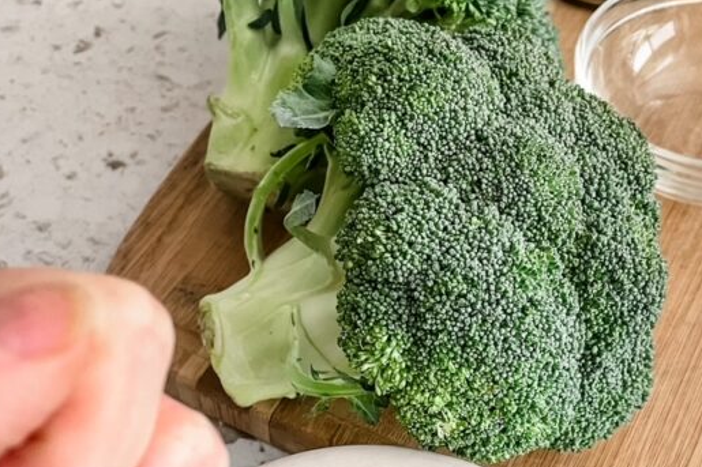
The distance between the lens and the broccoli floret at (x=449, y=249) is 53 centimeters.
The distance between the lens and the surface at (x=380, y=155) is 54 centimeters.
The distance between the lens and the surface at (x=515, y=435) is 54 centimeters.
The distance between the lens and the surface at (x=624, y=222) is 57 centimeters.
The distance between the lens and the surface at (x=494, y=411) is 54 centimeters.
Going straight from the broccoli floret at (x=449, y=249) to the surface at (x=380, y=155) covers 3 centimeters.
